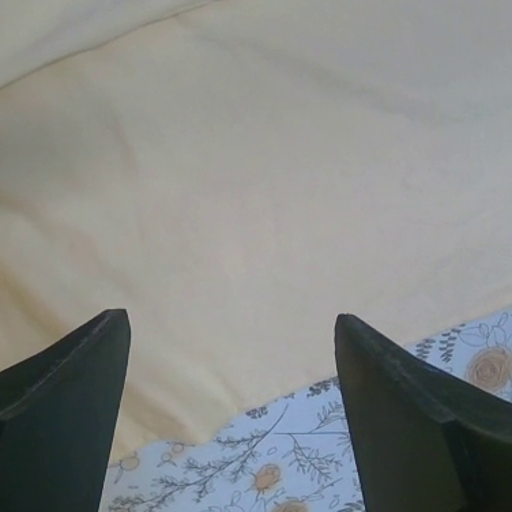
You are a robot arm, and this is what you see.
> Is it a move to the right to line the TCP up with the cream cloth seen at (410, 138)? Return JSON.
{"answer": true}
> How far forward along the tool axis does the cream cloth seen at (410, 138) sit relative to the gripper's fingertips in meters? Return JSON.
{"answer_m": 0.172}
